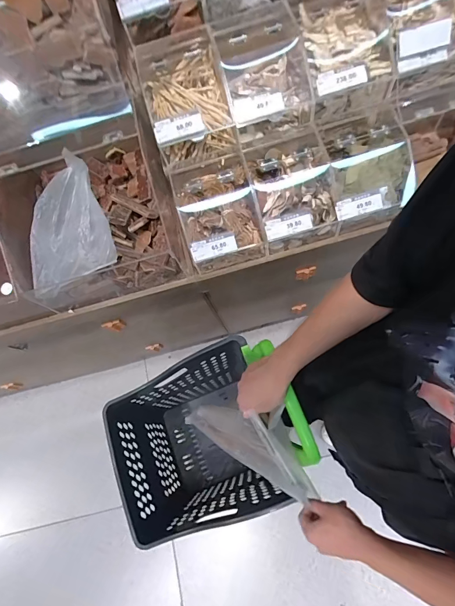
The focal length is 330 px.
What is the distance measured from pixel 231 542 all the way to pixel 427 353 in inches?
47.98

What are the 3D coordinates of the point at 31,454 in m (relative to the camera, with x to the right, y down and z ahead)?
(-0.814, 0.630, 1.377)

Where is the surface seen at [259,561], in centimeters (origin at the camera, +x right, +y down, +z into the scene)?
(11.3, 90.2, 115.5)

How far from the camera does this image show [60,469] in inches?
53.28

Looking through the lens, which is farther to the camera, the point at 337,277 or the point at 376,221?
the point at 337,277

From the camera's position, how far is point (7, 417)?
1.425 m

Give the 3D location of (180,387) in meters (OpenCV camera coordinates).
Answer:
(-0.147, 0.261, 1.029)

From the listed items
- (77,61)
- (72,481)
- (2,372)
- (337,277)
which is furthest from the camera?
(72,481)

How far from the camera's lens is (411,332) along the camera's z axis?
1.030 ft

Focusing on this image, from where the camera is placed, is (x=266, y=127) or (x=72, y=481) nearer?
(x=266, y=127)

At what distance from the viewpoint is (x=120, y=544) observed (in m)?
1.228

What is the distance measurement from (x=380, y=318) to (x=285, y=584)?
3.843ft

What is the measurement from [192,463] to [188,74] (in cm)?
119.9

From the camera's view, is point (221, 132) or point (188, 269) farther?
point (188, 269)

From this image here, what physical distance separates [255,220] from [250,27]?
0.407 m

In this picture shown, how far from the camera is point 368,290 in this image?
1.293 ft

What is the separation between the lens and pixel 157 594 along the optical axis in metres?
1.173

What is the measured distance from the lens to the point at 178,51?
0.735 m

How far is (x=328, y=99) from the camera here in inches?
26.98

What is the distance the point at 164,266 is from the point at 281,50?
0.525 metres

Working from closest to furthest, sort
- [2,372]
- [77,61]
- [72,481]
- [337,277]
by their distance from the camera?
[77,61] → [337,277] → [2,372] → [72,481]

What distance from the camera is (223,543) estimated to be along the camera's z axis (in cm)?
118.5

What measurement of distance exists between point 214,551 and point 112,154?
1.334m
